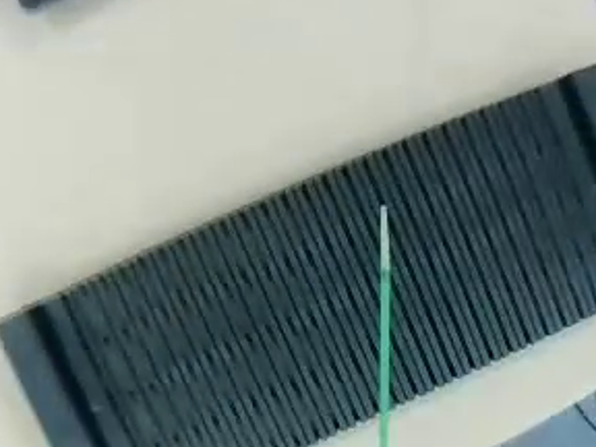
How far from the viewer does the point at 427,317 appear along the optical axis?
0.53 metres

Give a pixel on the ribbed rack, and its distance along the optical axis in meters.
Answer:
(350, 328), 0.528 meters

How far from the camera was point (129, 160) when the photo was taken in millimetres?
548

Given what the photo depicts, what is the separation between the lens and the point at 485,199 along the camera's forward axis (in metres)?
0.53

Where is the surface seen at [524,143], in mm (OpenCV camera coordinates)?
(167, -63, 536)

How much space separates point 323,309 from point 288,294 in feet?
0.09

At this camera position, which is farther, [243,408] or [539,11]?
[539,11]

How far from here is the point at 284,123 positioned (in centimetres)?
55.3

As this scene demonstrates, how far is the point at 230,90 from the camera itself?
0.55 metres

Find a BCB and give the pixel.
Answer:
(385,359)

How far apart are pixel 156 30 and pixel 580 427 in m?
1.29

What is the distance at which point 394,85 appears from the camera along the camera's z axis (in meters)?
0.56

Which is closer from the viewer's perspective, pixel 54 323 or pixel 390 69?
pixel 54 323

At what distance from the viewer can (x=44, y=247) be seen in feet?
1.78

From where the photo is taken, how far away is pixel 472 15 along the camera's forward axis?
56.0 cm

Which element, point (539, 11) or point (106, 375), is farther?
point (539, 11)

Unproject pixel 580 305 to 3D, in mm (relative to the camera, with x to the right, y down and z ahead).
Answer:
(214, 59, 533)

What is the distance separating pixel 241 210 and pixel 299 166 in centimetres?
5.8

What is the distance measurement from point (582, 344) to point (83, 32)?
1.515 feet
